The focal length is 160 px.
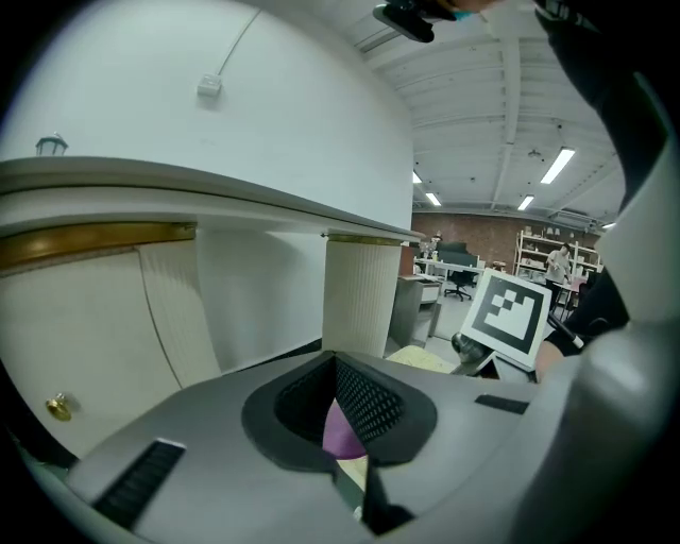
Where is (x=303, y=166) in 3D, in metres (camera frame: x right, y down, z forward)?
(-0.160, -0.522, 0.691)

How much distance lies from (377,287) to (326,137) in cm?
86.1

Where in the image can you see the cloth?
[342, 436]

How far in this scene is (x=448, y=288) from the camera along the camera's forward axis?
359.7 cm

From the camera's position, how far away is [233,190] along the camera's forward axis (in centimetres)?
10.7

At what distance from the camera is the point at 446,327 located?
6.114 feet

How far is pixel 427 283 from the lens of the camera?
130.9 cm

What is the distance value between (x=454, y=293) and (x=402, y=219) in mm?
3213

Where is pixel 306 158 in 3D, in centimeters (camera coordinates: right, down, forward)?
(-14.7, -56.9, 69.4)

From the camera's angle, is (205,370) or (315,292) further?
(315,292)

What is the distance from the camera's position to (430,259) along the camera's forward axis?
333.1cm

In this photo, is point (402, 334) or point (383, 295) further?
point (402, 334)

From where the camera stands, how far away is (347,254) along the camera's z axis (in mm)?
495

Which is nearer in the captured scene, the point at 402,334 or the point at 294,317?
the point at 294,317

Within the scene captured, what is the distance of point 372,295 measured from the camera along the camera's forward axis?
1.672ft

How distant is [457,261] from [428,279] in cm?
225.8

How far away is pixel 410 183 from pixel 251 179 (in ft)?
5.601

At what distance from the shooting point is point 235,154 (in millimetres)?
474
